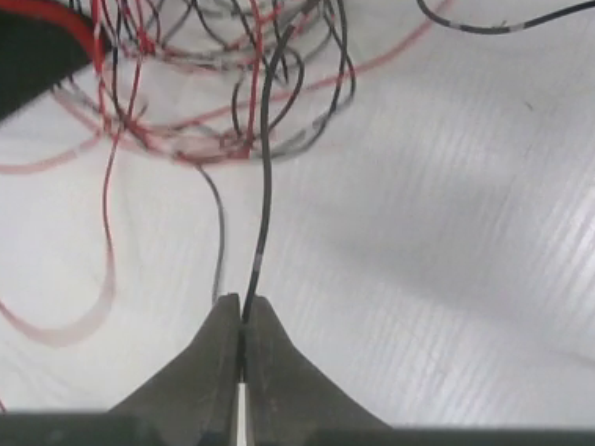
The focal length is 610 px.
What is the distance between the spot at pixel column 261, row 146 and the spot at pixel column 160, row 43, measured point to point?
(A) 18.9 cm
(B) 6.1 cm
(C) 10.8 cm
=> B
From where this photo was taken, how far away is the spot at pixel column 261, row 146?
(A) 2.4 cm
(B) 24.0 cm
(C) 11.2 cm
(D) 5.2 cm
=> B
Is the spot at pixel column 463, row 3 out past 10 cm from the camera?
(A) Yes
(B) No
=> A
